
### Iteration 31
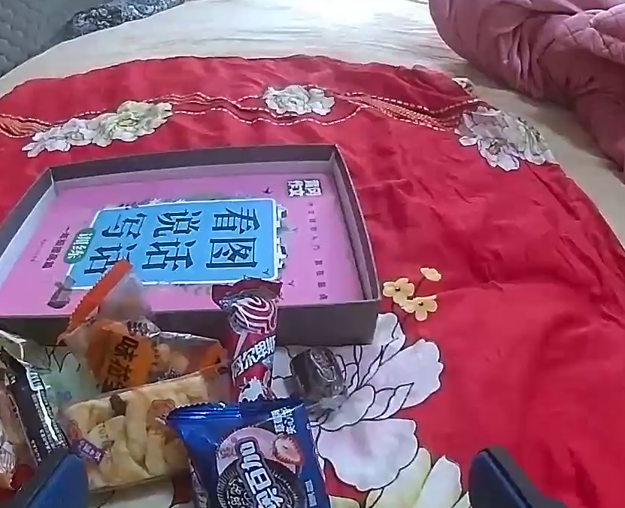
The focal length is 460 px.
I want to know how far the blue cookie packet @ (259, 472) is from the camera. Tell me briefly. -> Somewhere near 18.6 cm.

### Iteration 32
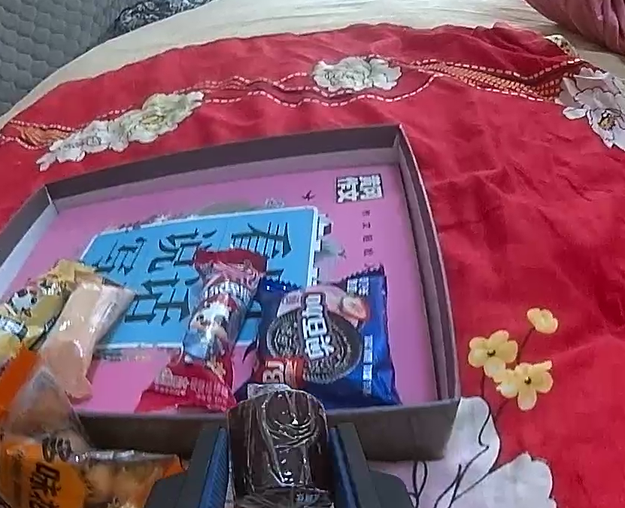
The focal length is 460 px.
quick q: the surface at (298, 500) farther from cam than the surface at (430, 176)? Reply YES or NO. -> NO.
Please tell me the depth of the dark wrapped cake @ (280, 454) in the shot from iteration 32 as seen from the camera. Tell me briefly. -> The dark wrapped cake @ (280, 454) in the shot from iteration 32 sits about 10.4 cm away.
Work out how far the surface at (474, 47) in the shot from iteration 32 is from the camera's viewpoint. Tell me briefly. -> Somewhere near 44.4 cm.

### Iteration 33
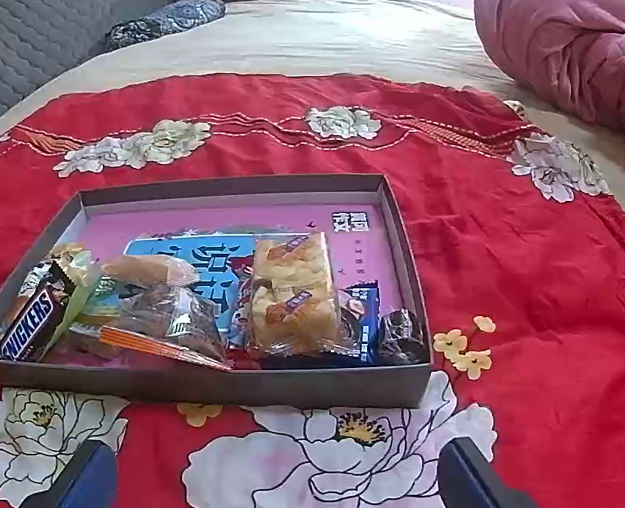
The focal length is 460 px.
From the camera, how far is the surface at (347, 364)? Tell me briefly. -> The camera is 25.5 cm from the surface at (347, 364).
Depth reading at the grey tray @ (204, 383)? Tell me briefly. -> Its depth is about 24.3 cm.
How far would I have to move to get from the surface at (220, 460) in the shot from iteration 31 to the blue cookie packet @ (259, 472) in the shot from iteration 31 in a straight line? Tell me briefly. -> About 1.8 cm, straight-line.
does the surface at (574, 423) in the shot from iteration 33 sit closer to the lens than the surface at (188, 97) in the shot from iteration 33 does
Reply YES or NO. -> YES.
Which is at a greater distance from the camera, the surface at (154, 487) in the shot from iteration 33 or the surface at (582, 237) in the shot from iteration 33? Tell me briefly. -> It's the surface at (582, 237) in the shot from iteration 33.
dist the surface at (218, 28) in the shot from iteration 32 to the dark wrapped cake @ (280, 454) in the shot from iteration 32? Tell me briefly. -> Around 88.0 cm, point to point.
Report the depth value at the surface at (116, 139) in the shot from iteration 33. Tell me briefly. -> Maybe 57.6 cm.
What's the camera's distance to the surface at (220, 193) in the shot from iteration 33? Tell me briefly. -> That's 42.9 cm.
